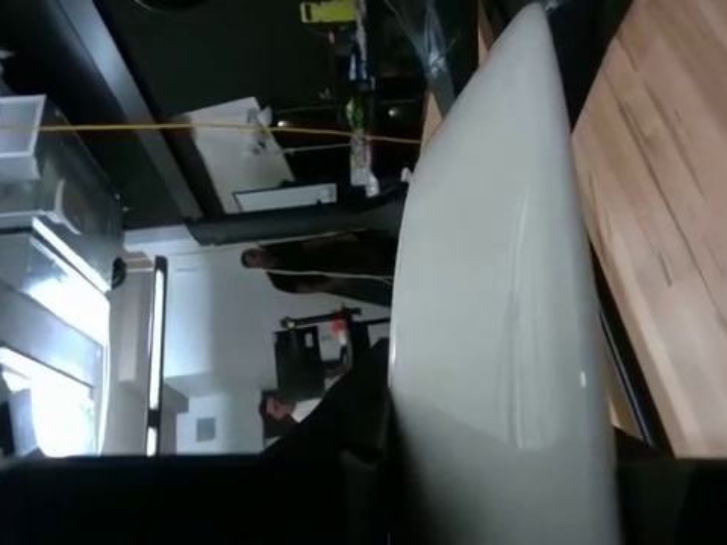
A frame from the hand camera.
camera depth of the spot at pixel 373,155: 2.64 m.
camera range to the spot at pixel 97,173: 3.70 m.
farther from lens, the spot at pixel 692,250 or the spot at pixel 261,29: The spot at pixel 261,29.
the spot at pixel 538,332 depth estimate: 0.07 m.
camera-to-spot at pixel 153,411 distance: 3.70 m.
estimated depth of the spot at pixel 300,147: 3.62 m.
